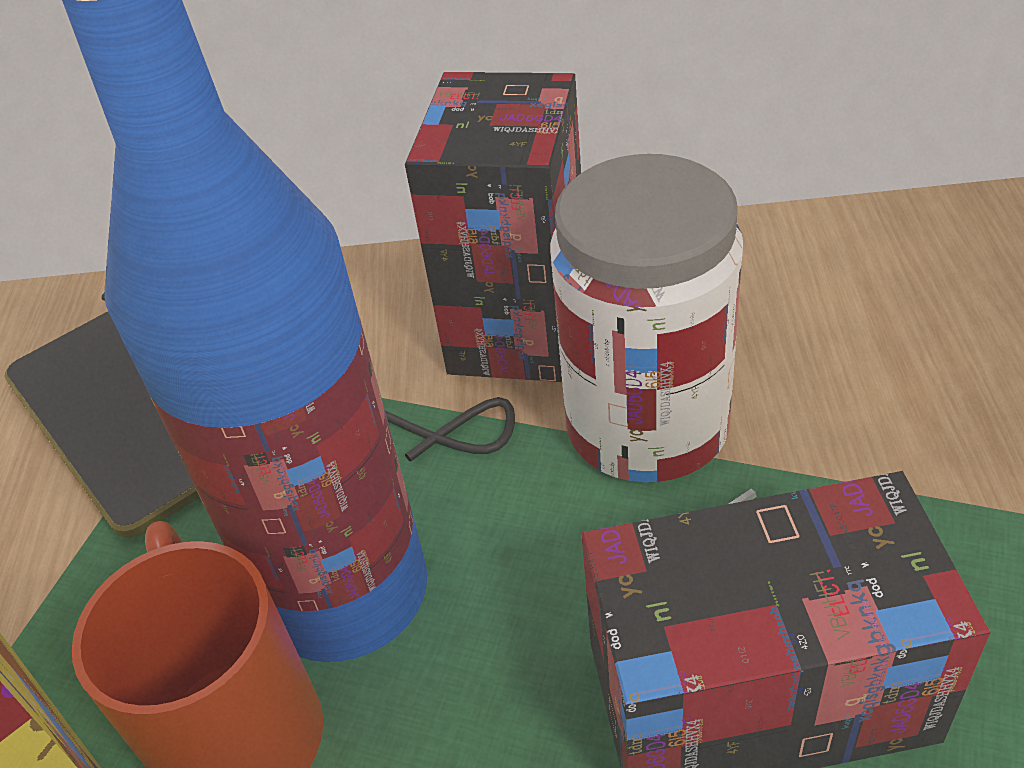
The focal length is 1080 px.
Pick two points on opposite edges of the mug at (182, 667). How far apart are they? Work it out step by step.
Actual size ≈ 6.6 cm
Edges: (99, 707), (282, 621)
Size in the image = √((282 − 99)² + (707 − 621)²) = 202 px
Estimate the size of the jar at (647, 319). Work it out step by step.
Actual size ≈ 14.7 cm
Edges: (647, 154), (647, 481)
Size in the image = 481 − 154 = 327 px
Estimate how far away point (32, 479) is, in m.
0.55
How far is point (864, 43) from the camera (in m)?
2.03
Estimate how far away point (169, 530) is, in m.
0.42
